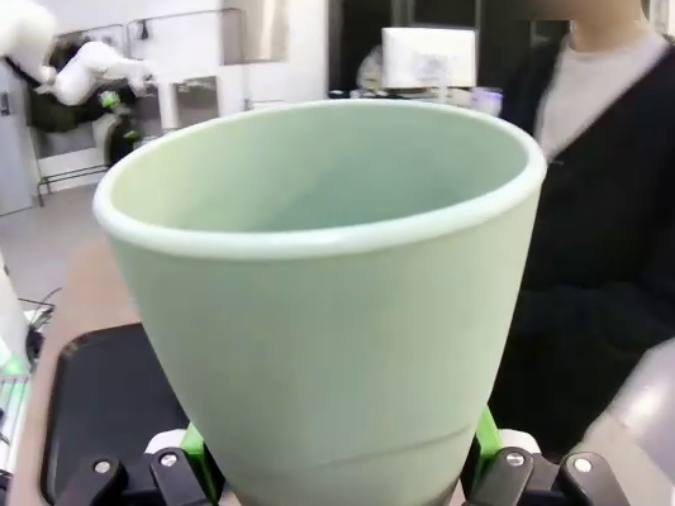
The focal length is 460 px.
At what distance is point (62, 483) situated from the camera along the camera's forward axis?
1.367 feet

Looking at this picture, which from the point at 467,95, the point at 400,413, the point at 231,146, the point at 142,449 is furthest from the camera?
the point at 467,95

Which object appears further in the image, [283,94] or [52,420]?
[283,94]

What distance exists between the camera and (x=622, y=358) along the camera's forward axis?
523 mm

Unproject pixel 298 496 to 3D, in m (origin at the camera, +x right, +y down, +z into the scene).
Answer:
(-0.008, 0.049, 0.084)

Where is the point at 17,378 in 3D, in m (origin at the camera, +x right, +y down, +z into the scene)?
(-0.653, 0.253, 0.750)

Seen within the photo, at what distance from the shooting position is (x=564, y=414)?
63.1 cm

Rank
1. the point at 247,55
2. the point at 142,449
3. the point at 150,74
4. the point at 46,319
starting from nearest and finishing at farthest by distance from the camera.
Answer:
1. the point at 142,449
2. the point at 46,319
3. the point at 150,74
4. the point at 247,55

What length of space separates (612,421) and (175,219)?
1.941 meters

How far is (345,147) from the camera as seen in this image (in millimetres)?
115

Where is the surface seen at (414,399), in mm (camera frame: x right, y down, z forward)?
(12, 23, 70)

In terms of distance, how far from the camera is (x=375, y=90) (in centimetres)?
364.2

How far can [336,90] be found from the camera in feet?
14.643

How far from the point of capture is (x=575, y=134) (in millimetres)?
530

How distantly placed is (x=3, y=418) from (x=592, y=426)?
1.059m

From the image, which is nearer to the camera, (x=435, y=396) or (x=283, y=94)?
(x=435, y=396)

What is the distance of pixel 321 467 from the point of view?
7.6cm

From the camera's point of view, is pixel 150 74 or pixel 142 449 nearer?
pixel 142 449

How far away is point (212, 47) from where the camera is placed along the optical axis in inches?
151.00

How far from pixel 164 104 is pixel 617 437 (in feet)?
13.685

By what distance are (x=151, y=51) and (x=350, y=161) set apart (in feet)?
14.085

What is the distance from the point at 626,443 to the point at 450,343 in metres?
1.869

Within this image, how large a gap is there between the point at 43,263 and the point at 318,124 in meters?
3.261
